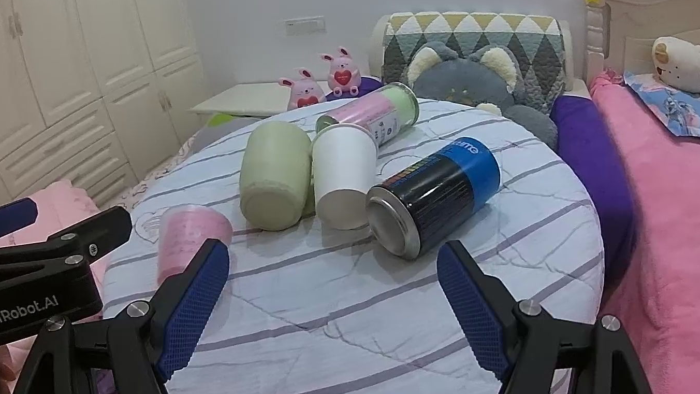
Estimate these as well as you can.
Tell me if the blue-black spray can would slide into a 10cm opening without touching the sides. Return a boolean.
true

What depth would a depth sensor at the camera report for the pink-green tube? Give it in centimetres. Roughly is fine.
38

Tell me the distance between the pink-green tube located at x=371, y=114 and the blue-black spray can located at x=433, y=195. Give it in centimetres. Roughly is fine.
18

